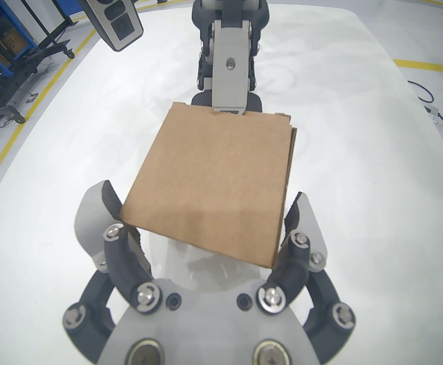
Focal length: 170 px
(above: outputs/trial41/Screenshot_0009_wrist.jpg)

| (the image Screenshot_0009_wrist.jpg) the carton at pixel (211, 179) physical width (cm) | 8.6 |
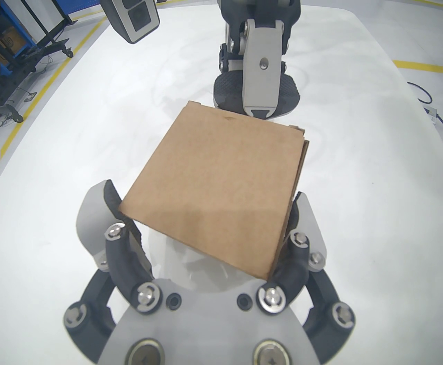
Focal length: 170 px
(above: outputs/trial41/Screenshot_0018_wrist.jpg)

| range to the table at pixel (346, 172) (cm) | 17.0 |
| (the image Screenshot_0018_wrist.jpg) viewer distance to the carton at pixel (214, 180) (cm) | 9.2 |
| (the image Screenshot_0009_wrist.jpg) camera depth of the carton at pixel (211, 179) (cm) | 9.8 |
